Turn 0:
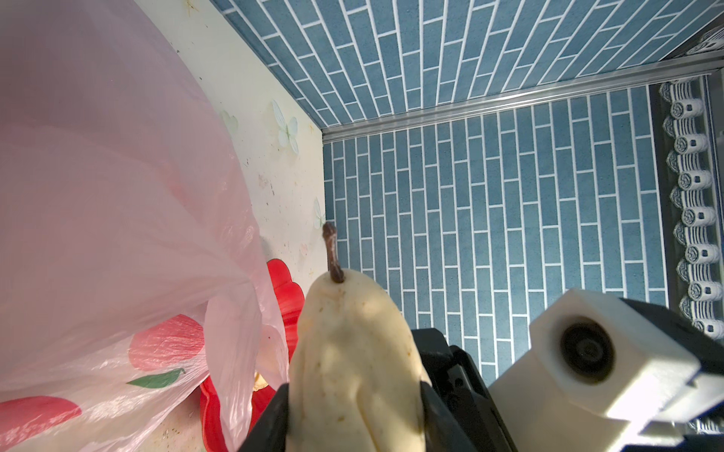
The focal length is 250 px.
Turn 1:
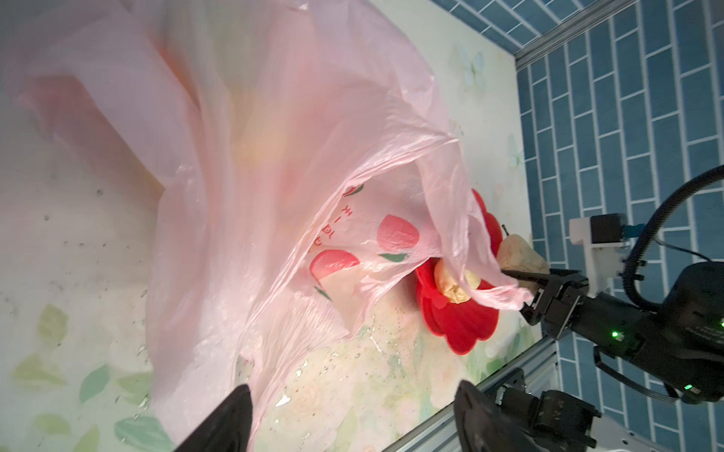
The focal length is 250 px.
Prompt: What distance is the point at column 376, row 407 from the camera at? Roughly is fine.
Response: 0.37 m

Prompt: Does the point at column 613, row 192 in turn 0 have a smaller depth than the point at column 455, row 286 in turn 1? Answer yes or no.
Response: No

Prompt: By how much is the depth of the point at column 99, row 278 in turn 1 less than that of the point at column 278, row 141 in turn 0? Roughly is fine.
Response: 0.31 m

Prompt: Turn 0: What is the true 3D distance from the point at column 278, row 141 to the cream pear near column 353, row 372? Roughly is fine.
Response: 0.54 m

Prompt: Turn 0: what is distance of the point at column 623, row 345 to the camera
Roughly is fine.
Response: 0.08 m

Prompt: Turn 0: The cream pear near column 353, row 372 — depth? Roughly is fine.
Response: 0.08 m

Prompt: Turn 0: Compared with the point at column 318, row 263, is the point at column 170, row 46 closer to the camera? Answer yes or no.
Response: Yes

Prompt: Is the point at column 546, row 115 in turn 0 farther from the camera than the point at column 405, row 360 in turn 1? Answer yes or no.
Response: Yes

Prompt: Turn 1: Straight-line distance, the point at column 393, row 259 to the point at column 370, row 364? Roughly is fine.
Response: 0.15 m

